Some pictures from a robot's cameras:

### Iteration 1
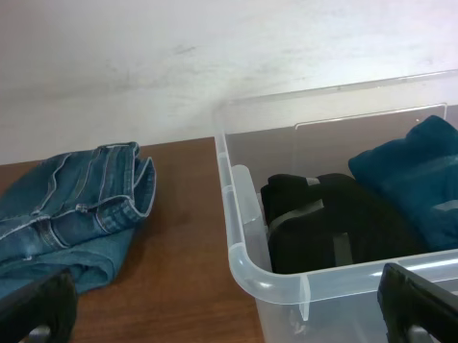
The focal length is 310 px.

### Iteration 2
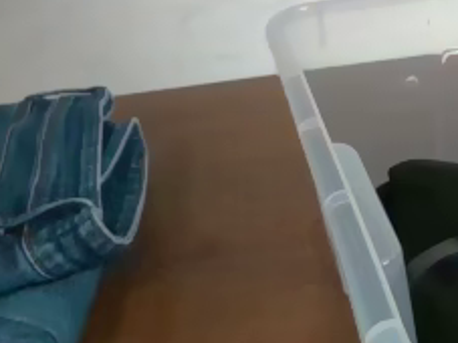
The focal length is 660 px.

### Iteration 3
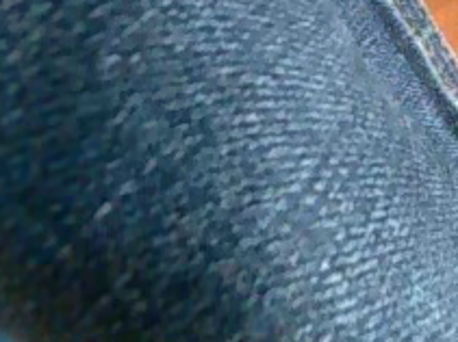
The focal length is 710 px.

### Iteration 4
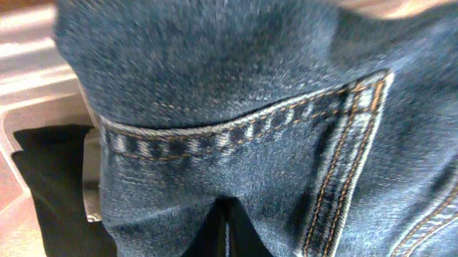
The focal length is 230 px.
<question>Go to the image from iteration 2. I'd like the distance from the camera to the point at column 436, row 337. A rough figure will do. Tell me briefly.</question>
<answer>It's roughly 0.25 meters from the lens.</answer>
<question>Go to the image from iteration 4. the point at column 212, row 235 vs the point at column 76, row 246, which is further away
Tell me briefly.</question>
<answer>The point at column 76, row 246 is the farther one.</answer>
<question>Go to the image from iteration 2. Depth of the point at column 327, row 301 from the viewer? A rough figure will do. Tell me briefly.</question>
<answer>The depth is 0.35 meters.</answer>
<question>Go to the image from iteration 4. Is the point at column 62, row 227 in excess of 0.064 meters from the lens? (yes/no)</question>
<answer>yes</answer>
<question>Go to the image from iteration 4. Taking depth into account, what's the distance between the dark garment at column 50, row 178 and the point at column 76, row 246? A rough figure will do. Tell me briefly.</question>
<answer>It's about 0.05 meters.</answer>
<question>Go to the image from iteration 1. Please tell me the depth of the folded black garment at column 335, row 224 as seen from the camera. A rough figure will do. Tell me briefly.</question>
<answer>It's 0.27 meters away.</answer>
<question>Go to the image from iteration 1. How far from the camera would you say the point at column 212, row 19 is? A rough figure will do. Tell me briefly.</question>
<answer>Its depth is about 0.52 meters.</answer>
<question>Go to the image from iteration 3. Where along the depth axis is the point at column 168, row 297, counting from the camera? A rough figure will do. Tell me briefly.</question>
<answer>0.07 meters, roughly.</answer>
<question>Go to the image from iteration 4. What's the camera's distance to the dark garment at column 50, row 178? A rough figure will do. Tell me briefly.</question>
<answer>Close to 0.14 meters.</answer>
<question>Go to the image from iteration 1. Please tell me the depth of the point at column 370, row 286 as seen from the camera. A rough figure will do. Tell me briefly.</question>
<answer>0.15 meters, roughly.</answer>
